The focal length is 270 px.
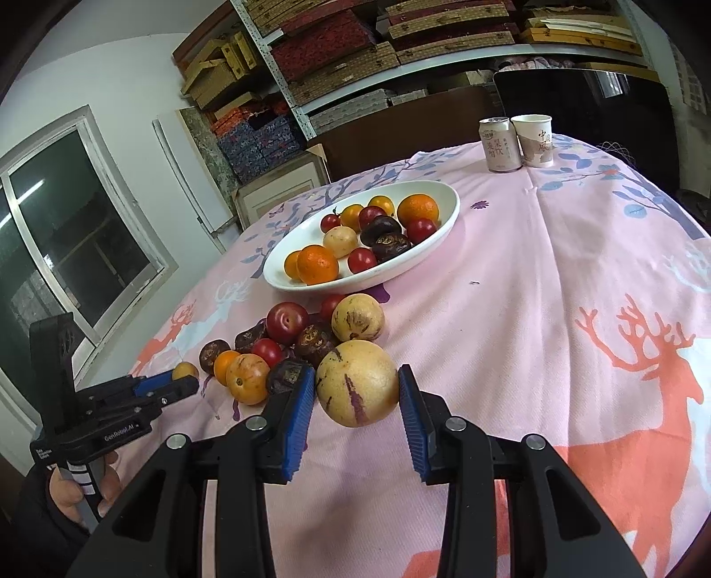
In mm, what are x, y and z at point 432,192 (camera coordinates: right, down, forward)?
(100, -149, 338)

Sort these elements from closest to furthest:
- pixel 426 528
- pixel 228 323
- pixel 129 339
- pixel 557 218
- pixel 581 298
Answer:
1. pixel 426 528
2. pixel 581 298
3. pixel 557 218
4. pixel 228 323
5. pixel 129 339

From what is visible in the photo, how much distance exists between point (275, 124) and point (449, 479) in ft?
5.33

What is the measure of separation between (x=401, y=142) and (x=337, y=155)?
1.050ft

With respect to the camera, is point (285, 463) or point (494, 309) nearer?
point (285, 463)

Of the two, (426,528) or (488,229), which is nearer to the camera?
(426,528)

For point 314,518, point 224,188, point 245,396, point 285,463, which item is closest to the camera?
point 285,463

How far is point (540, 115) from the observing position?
30.2cm

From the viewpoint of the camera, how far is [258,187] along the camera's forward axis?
137.0 centimetres

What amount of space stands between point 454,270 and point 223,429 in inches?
10.07

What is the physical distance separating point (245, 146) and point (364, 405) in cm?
171.8

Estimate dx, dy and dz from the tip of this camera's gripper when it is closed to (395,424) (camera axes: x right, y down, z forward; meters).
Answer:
(0.022, 0.037, 0.025)

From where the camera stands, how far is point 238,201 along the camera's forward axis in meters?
1.45

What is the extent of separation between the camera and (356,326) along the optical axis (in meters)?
0.20

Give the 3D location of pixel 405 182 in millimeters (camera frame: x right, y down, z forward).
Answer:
(73, -182, 383)

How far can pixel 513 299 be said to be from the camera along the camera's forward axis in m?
0.18

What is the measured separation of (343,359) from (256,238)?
0.55 metres

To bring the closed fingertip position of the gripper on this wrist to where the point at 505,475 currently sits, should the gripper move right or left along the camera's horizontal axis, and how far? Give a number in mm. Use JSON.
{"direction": "right", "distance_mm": 43}

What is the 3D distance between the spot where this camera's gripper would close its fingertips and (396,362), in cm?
6.8

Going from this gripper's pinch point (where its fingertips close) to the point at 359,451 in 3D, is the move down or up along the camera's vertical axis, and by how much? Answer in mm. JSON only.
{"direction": "down", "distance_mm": 53}

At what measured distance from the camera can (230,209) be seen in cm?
150.3

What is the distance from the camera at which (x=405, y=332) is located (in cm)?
21.0

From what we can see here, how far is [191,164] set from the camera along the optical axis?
1.22 metres

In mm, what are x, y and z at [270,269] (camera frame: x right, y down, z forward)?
(-110, -43, 332)

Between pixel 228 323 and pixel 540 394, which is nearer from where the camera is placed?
pixel 540 394

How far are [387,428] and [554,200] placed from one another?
0.31 meters

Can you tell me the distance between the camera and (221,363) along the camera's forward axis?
22.7 centimetres
